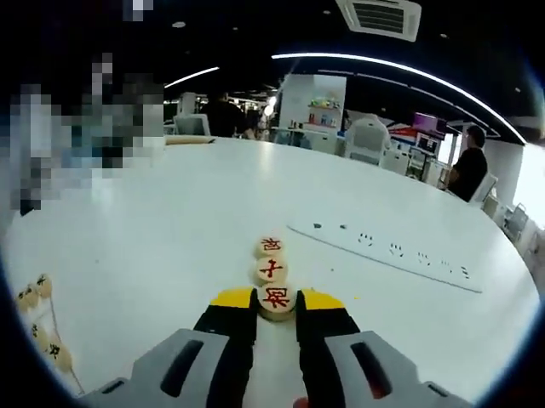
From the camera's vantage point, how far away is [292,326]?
0.332ft

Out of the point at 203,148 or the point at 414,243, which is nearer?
the point at 414,243

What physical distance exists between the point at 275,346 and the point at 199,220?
16.3cm

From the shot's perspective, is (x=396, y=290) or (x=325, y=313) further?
(x=396, y=290)

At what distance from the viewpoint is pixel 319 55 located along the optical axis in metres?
2.722

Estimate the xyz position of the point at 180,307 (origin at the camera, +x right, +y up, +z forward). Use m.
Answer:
(-0.069, -0.074, 0.101)

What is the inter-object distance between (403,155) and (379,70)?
8.950 feet

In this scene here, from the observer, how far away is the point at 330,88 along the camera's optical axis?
10.211 feet

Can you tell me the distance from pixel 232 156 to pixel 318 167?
0.810 ft

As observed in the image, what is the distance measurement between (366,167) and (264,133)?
171.34 inches

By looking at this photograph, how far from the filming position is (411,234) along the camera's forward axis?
21.2cm

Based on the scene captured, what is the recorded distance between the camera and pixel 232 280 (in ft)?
0.438

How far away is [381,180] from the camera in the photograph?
449 millimetres

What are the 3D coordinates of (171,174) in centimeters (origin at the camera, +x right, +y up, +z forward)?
(-22.8, 6.7, 34.2)

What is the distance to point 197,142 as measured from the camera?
74.9 centimetres

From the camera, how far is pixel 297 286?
0.134 metres

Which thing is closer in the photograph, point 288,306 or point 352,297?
point 288,306

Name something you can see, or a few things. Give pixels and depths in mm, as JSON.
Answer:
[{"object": "white table", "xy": [170, 255], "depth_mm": 145}, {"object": "white power strip", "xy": [383, 252], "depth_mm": 177}]
